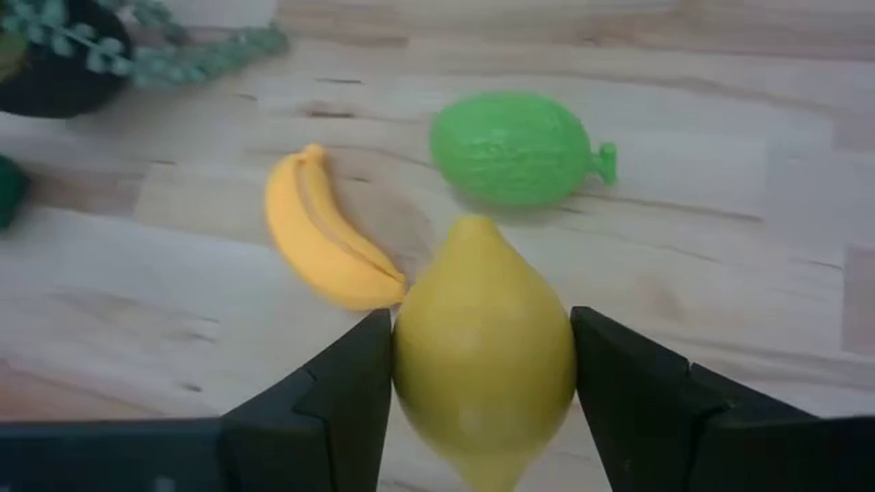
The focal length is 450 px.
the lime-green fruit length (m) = 0.081
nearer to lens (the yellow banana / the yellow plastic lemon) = yellow plastic lemon
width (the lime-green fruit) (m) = 0.047
